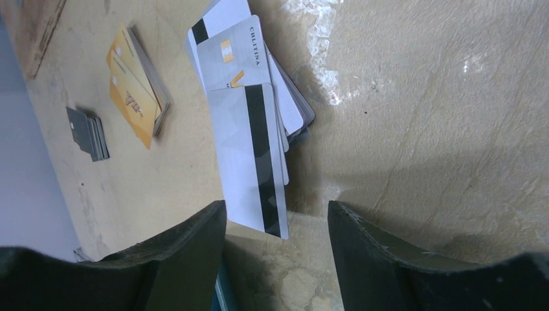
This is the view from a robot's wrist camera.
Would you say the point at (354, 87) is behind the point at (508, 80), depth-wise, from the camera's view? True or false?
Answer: true
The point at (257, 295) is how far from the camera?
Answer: 0.225 m
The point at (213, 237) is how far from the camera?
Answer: 0.117 m
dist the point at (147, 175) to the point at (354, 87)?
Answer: 0.256 m
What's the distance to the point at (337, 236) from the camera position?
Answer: 0.120 m
